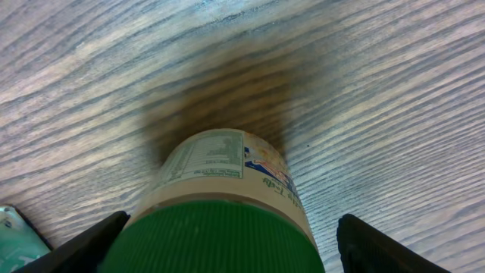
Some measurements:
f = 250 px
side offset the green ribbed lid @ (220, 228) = 0.5 cm left
